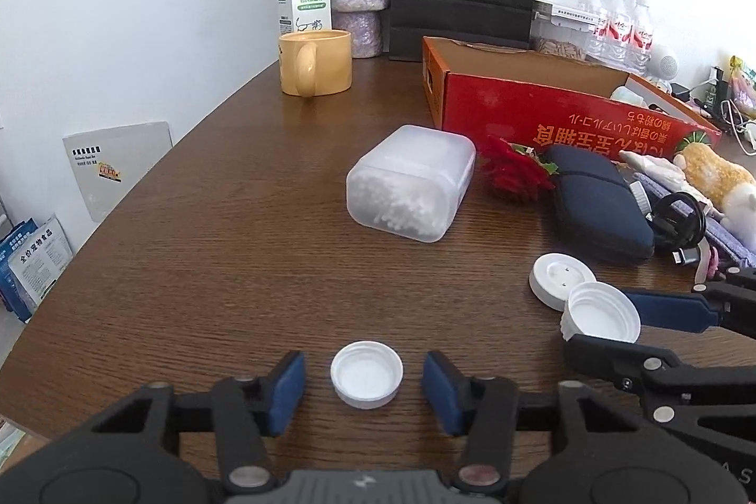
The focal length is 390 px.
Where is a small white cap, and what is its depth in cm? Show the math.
Pixel: (366, 379)
Opposite edges: (331, 361), (398, 387)
Apparent span = sqrt((398 - 331)**2 + (387 - 361)**2) = 72 px
Real span ~ 3.0 cm
Distance from the camera = focal length * real span / apparent span = 390 * 3.0 / 72 = 16.2 cm
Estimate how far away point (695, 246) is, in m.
0.205
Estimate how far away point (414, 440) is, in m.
0.145
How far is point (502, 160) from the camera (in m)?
0.255
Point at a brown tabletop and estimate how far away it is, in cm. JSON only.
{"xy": [242, 250], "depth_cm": 23.4}
